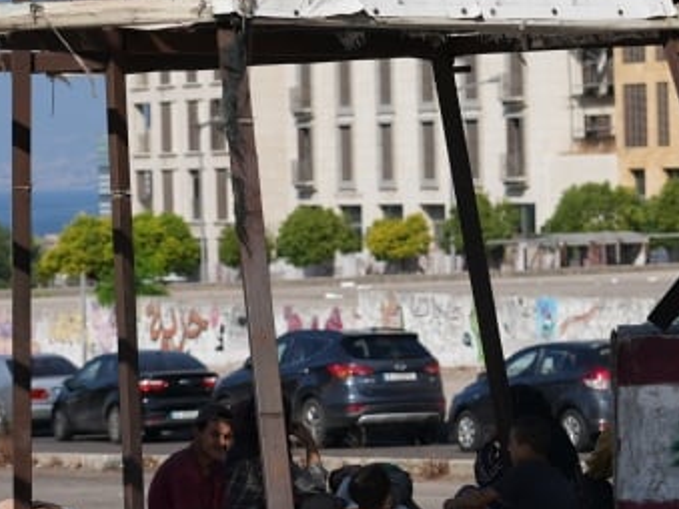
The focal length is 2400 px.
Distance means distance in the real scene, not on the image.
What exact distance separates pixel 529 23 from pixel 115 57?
215 cm

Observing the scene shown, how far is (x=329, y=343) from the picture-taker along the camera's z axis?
3665cm

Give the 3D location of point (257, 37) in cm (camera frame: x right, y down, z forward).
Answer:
(-45, -120, 1329)

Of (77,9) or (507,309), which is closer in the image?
(77,9)

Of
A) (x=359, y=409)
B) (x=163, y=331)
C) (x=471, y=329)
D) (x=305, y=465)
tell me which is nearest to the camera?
(x=305, y=465)

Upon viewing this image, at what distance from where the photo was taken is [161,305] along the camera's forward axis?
219 ft

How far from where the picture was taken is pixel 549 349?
34.2 meters

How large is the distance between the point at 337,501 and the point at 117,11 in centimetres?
475

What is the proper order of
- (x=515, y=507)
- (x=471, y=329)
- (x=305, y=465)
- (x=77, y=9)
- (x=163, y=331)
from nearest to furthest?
(x=77, y=9) → (x=515, y=507) → (x=305, y=465) → (x=471, y=329) → (x=163, y=331)

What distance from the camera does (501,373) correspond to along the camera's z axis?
1647cm

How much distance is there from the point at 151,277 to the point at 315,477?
61.2m

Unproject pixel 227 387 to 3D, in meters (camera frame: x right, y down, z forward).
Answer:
(-1.70, 2.02, 36.49)

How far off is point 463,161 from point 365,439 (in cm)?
2005

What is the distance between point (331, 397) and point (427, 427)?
72.7 inches

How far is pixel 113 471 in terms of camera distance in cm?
3071

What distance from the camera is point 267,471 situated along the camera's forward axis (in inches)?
387

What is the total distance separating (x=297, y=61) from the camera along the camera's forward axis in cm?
1538

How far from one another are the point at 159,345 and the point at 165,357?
25.0 meters

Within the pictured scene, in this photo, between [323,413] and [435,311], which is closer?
[323,413]

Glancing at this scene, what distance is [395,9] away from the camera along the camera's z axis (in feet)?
36.4

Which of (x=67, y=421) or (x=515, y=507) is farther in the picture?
(x=67, y=421)

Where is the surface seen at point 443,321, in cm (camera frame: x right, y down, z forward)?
(248, 160, 5730)

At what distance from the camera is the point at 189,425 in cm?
3980
